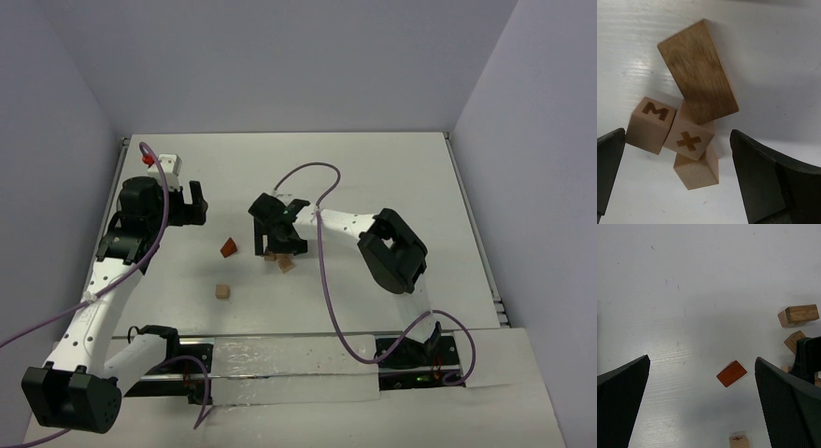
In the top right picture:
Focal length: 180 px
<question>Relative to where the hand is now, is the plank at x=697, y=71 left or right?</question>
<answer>right</answer>
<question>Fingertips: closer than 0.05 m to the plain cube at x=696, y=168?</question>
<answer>yes</answer>
